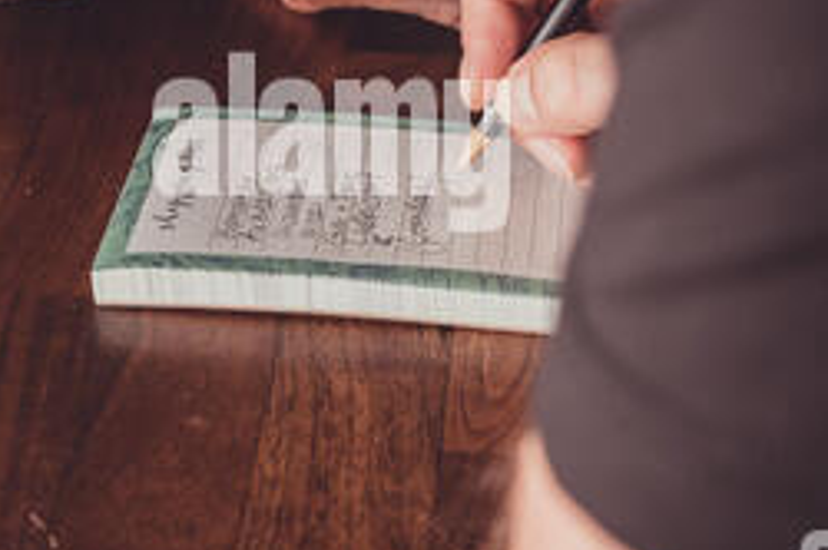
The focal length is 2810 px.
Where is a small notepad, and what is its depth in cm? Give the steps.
Location: (336, 223)
Edge pixels: (117, 207), (571, 240)
Size in pixels = √((571 - 117)² + (240 - 207)²) = 455 px
True size ≈ 12.7 cm
Distance = focal length × true size / size in pixels = 2810 × 12.7 / 455 = 78.4 cm
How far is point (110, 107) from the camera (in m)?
0.868
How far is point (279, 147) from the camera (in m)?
0.822
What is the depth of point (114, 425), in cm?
73.6
